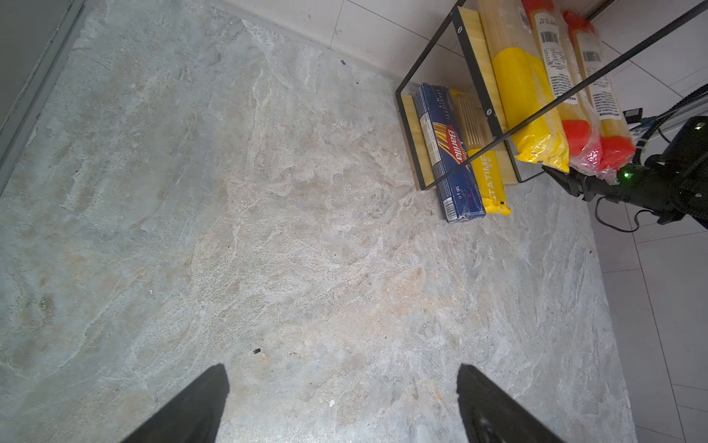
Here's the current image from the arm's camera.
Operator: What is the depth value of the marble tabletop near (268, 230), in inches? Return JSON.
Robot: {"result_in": 14.5}
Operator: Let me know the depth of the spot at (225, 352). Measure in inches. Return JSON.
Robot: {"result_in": 12.3}
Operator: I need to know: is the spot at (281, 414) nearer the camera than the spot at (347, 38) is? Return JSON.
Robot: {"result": true}
